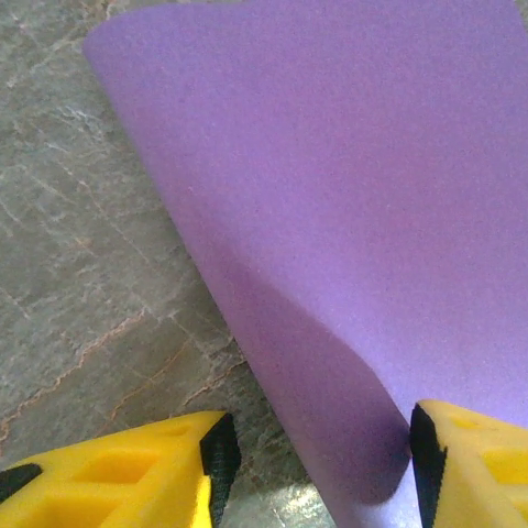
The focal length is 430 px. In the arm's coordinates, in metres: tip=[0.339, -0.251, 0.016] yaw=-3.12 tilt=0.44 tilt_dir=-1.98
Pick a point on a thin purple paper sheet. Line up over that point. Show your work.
Thin purple paper sheet: at (362, 164)
Where the gripper would land: (312, 424)
Gap right in the image ≈ 0.012 m
Gap up in the image ≈ 0.056 m
Image right, in the arm's axes = (cos(yaw), sin(yaw)) = (cos(-3.12), sin(-3.12)) = (-1.000, -0.022)
Image up, in the arm's axes = (-sin(yaw), cos(yaw)) = (0.022, -1.000)
Move = gap right · image right + gap up · image up = 0.012 · (-1.000, -0.022) + 0.056 · (0.022, -1.000) = (-0.011, -0.056) m
Target = tip + move = (0.339, -0.251) + (-0.011, -0.056) = (0.328, -0.307) m
Distance to move = √((-0.011)² + (-0.056)²) = 0.057 m
Lined up to begin with (within 0.02 m)? 0.057 ≥ 0.02, so no
